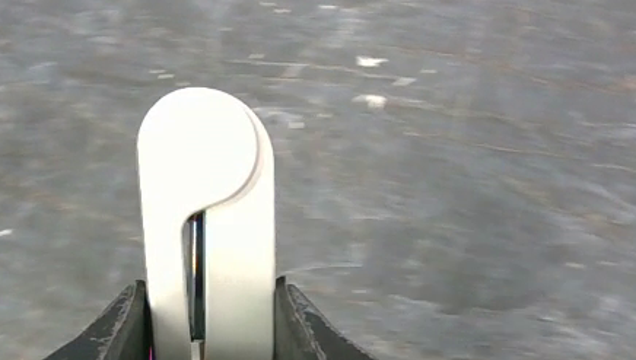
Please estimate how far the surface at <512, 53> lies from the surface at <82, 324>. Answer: Straight line: 25.7cm.
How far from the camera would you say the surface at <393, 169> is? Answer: Roughly 31.9cm from the viewpoint.
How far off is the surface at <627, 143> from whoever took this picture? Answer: Roughly 30.6cm.
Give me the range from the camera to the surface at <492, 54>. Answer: About 33.7cm.
